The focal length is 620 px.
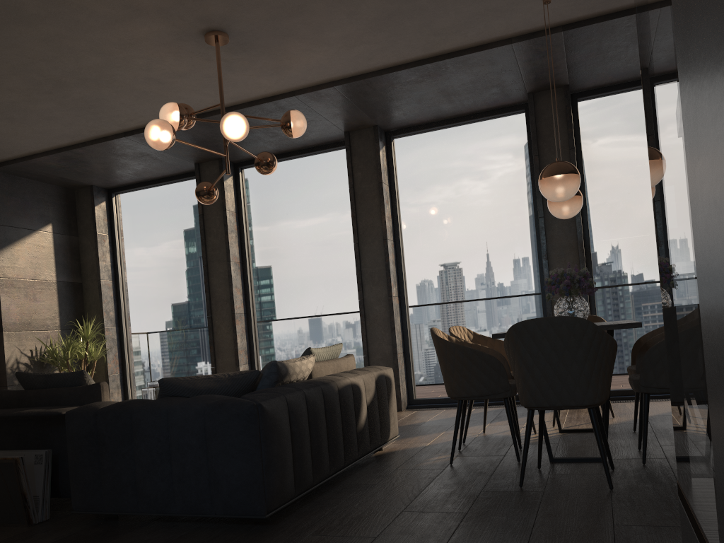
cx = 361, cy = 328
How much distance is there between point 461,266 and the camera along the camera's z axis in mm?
6554

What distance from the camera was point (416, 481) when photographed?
3432mm

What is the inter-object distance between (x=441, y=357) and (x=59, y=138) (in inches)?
189

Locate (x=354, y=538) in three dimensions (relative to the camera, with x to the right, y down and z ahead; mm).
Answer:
(-30, 856, 2549)

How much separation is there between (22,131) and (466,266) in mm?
4552

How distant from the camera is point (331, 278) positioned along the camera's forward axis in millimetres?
7078

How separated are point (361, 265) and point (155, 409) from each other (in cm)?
401

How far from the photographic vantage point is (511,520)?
260 centimetres

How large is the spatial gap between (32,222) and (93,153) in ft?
4.61

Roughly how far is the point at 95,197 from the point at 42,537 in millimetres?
5923

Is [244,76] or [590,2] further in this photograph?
[244,76]

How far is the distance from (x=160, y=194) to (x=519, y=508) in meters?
6.54

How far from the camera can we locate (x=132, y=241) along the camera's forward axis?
8.06 metres

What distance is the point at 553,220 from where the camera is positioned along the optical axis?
596 cm

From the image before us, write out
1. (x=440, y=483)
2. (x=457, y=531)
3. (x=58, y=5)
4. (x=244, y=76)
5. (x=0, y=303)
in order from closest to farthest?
(x=457, y=531)
(x=440, y=483)
(x=58, y=5)
(x=244, y=76)
(x=0, y=303)

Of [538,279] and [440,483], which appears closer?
[440,483]

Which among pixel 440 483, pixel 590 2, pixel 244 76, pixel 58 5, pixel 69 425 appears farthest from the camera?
pixel 244 76

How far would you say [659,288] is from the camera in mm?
5894

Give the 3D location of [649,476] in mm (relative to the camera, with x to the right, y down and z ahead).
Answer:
(1436, 737, 3119)

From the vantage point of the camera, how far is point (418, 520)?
2712mm

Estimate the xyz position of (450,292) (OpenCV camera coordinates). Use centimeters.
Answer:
(93, -38, 660)

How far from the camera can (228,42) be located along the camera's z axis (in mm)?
4535
